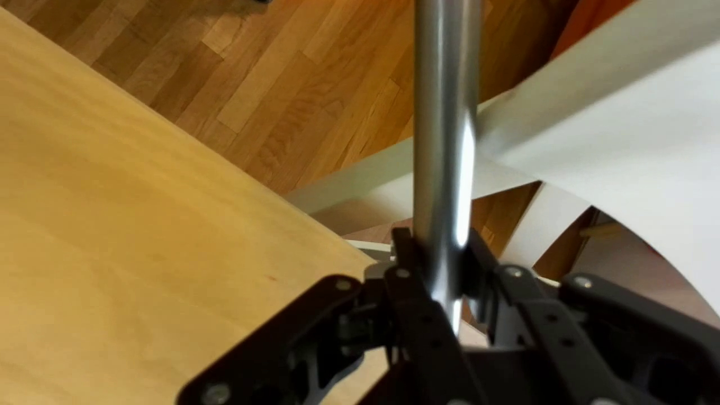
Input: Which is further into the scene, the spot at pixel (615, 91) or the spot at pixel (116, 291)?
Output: the spot at pixel (116, 291)
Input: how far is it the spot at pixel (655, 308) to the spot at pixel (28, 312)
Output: ~20.6 cm
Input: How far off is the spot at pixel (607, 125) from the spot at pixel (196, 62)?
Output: ~88.3 cm
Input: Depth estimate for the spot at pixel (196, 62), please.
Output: ~85.0 cm
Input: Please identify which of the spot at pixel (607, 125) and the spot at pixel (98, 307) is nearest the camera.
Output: the spot at pixel (607, 125)
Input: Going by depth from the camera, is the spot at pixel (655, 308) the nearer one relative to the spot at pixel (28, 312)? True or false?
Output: true
